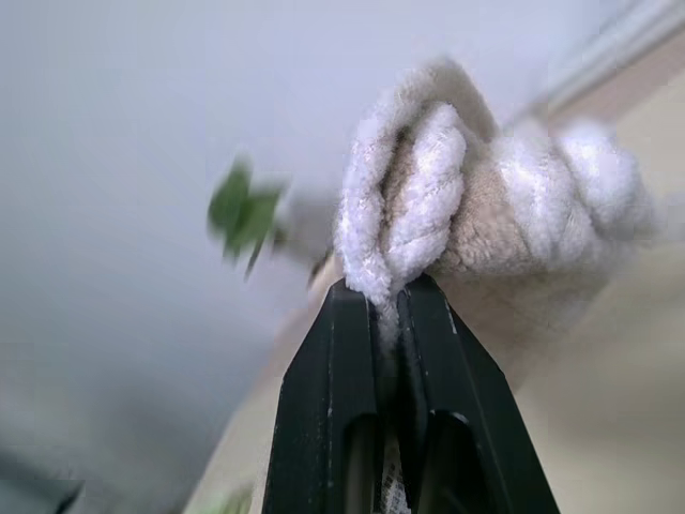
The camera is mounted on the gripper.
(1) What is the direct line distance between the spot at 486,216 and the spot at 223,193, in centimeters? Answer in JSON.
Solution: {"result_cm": 60.1}
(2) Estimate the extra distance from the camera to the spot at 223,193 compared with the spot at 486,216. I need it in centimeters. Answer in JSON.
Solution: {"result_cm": 55.8}
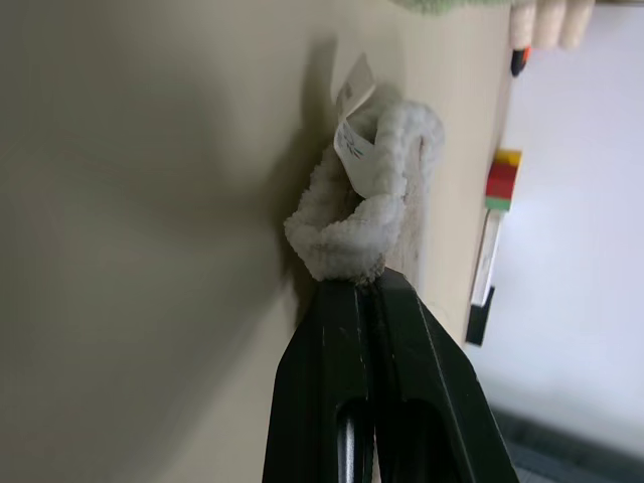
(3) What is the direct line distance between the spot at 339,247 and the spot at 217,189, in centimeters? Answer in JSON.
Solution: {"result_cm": 2.5}
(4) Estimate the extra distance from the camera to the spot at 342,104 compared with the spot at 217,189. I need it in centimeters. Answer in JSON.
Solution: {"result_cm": 2.1}
